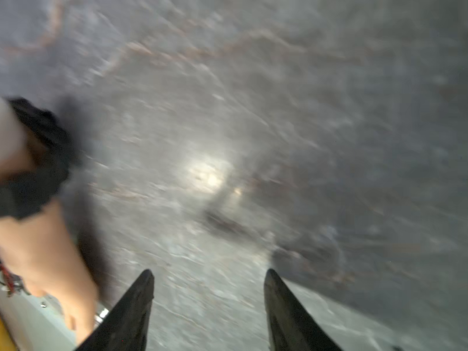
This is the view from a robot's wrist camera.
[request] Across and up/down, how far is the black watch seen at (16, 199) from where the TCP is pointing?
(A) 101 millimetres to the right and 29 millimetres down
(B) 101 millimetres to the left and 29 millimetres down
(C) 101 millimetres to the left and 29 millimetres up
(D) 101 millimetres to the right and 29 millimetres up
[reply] C
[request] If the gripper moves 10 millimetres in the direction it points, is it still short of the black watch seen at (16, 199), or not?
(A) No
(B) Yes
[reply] B
